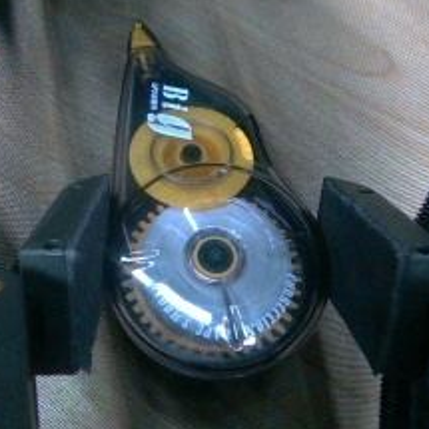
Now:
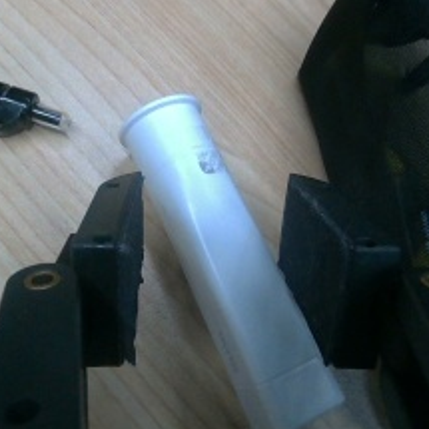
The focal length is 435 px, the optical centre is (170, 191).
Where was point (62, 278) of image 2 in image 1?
on the gripper
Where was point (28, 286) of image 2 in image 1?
on the gripper
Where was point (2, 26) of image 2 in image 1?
out of view
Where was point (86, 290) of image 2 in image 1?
on the gripper
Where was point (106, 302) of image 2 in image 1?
on the gripper
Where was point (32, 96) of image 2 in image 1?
out of view
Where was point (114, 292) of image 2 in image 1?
on the gripper
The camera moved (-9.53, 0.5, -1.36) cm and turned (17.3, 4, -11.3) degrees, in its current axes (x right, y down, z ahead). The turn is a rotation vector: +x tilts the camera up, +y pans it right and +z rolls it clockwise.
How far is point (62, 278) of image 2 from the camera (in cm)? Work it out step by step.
Match in image 1: it moves with the camera, so can't triangulate
Depth by eye ~ 6.9 cm
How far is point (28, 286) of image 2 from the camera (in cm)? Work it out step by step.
Match in image 1: it moves with the camera, so can't triangulate
Depth by eye ~ 6.7 cm
